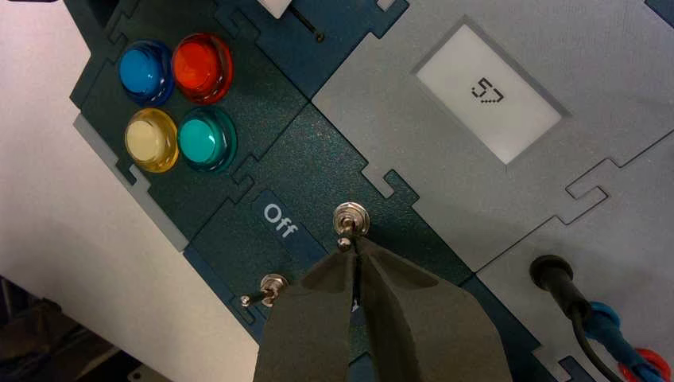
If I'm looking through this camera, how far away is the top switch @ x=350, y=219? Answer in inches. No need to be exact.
Somewhere near 6 in.

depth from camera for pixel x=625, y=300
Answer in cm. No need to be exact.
That's 12 cm.

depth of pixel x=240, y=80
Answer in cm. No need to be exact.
About 16 cm from the camera.

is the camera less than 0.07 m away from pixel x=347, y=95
nope

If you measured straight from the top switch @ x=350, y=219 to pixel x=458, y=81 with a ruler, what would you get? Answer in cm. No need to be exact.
I get 7 cm.

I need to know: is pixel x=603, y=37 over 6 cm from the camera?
yep

